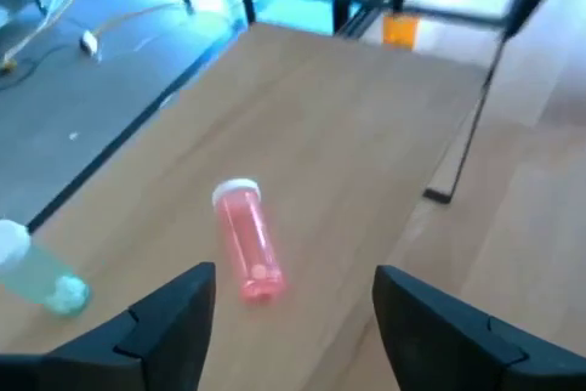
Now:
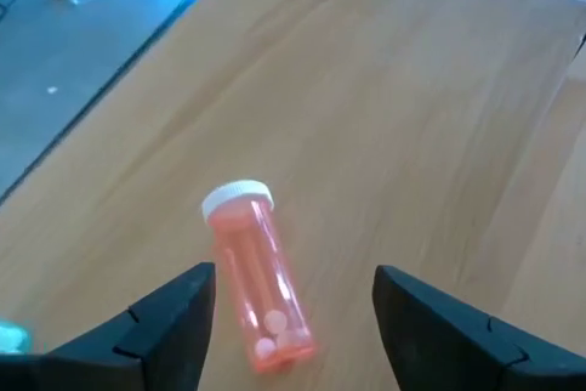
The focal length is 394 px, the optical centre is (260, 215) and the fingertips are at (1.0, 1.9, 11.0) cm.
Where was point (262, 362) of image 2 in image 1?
[249, 295]
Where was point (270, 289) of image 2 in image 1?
[256, 250]
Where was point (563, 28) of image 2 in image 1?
[468, 85]
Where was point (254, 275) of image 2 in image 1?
[246, 241]
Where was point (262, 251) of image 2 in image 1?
[252, 225]
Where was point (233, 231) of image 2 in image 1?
[232, 211]
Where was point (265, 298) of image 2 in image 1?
[253, 256]
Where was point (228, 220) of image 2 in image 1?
[229, 203]
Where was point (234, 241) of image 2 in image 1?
[233, 218]
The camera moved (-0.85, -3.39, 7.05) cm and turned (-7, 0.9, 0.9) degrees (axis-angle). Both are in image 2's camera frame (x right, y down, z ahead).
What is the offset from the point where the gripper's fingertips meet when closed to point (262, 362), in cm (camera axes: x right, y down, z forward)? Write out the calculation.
Match in image 1: (249, 295)
Lens distortion: small
Without the rotation = (249, 295) rotated by (7, -0.9, -0.9) degrees = (244, 246)
Disparity in y = 246 − 362 = -116 px
Pixels from centre = 246 − 215 = 31 px
Depth = (focal length × move down − pixels from centre × move ahead) / disparity = (394 × (-3.39) − 31 × 7.05) / (-116) = (-1335.66 − 218.55) / (-116) = -1554.21 / (-116) = 13.4 cm
Right of the camera = (x − centre x) × depth / focal length = (262 − 260) × 13.4 / 394 = 0.1 cm
Down from the camera = (y − centre y) × depth / focal length = (362 − 215) × 13.4 / 394 = 5.0 cm
From the fingertips = (right, down, depth) − fingertips = (0.1, 5.0, 13.4) − (1.0, 1.9, 11.0) = (-0.9, 3.1, 2.4) cm
If I closed now, would that point be between the fingertips? no
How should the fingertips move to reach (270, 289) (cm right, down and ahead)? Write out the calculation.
Match in image 1: (256, 250)
Lens distortion: small
Without the rotation = (256, 250) rotated by (7, -0.9, -0.9) degrees = (250, 202)
Disparity in y = 202 − 289 = -87 px
Pixels from centre = 202 − 215 = -13 px
Depth = (focal length × move down − pixels from centre × move ahead) / disparity = (394 × (-3.39) − (-13) × 7.05) / (-87) = (-1335.66 − (-91.65)) / (-87) = -1244.01 / (-87) = 14.3 cm
Right of the camera = (x − centre x) × depth / focal length = (270 − 260) × 14.3 / 394 = 0.4 cm
Down from the camera = (y − centre y) × depth / focal length = (289 − 215) × 14.3 / 394 = 2.7 cm
From the fingertips = (right, down, depth) − fingertips = (0.4, 2.7, 14.3) − (1.0, 1.9, 11.0) = (-0.6, 0.8, 3.3) cm
If I closed now, would that point be between the fingertips? no
